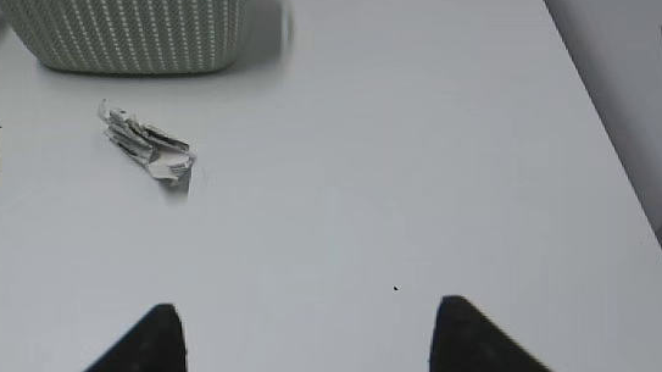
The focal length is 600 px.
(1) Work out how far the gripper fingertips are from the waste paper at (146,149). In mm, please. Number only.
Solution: 349
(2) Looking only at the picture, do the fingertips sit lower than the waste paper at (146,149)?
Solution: yes
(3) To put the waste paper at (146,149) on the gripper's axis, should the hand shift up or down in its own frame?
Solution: down
